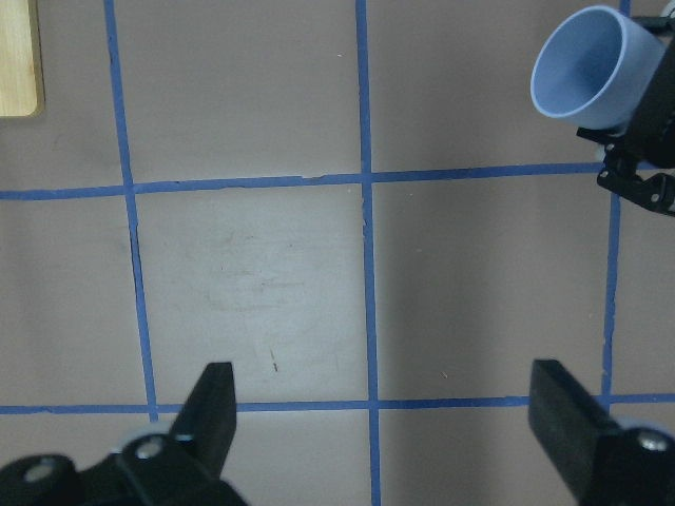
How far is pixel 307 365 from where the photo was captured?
515mm

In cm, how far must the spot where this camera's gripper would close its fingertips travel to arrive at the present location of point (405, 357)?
36.0

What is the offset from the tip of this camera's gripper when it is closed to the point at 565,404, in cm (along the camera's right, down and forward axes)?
(4.2, -0.1, -3.9)

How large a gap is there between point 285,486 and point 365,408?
128 millimetres

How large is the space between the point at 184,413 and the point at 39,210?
0.481 m

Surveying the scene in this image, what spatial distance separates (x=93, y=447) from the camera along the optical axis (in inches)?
21.40

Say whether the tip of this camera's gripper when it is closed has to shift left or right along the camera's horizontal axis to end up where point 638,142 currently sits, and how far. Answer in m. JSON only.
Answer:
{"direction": "right", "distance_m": 0.175}

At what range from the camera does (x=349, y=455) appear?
1.739ft

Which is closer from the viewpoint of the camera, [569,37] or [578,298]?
[569,37]

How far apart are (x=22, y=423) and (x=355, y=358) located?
1.238 feet

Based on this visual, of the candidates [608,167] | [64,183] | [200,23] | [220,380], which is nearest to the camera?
[220,380]

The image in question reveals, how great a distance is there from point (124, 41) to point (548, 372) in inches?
19.17

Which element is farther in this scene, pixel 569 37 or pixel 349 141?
pixel 349 141

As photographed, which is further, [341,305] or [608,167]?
[341,305]

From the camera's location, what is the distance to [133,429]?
1.760 feet

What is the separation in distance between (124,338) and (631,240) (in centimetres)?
52.1

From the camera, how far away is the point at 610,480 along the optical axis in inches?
3.16

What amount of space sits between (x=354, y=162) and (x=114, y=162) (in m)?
0.238

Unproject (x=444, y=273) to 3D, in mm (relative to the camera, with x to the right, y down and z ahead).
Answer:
(98, 22, 491)

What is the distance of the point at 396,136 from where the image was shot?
471 millimetres

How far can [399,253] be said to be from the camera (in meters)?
0.490

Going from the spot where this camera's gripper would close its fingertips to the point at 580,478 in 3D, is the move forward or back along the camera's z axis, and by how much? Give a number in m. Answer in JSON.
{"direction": "back", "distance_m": 0.048}

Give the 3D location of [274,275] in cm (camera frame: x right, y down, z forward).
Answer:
(-7.2, 2.5, 50.0)

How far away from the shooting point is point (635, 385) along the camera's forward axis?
0.502 meters

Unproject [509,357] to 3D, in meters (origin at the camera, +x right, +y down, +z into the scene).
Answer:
(0.167, 0.109, 0.503)

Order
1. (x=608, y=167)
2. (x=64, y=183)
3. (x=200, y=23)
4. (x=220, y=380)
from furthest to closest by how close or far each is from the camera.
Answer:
(x=64, y=183), (x=200, y=23), (x=608, y=167), (x=220, y=380)

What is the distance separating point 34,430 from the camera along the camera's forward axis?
0.543m
